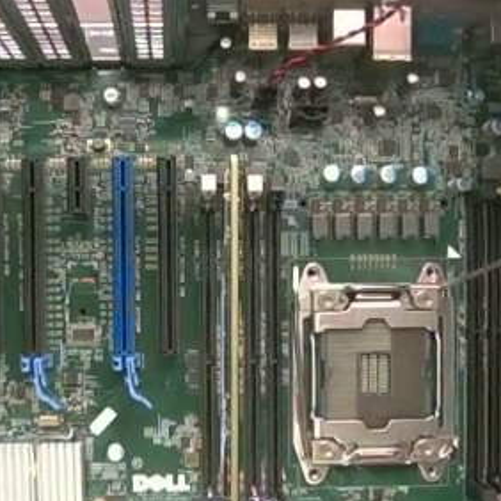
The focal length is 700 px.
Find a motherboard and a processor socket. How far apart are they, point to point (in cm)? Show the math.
Motherboard: at (285, 292), depth ~ 32.7 cm
Processor socket: at (372, 352), depth ~ 32.6 cm
Gap across the image ~ 4.9 cm
Depth gap = 32.7 - 32.6 = 0.1 cm
Distance = sqrt(gap across the image**2 + depth gap**2) = sqrt(4.9**2 + 0.1**2) = 4.9 cm
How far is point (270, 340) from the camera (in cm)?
32.5
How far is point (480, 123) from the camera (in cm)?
32.9
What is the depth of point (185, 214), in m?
0.33
